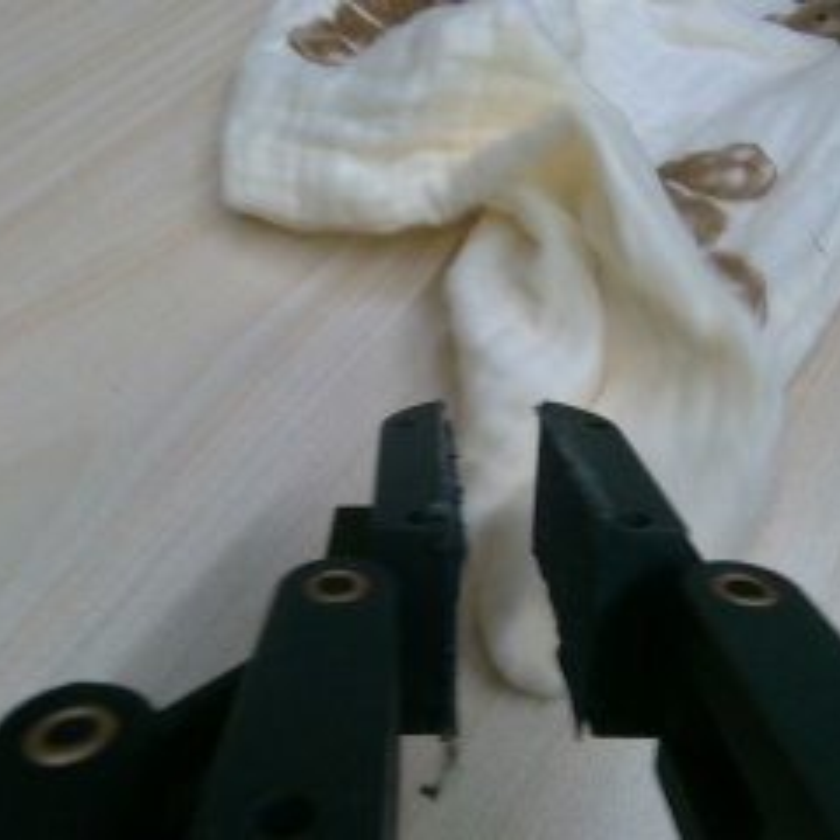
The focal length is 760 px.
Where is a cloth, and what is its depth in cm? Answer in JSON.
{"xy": [677, 145], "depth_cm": 19.9}
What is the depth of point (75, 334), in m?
0.155
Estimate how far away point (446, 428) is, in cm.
10.2
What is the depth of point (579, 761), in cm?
12.8
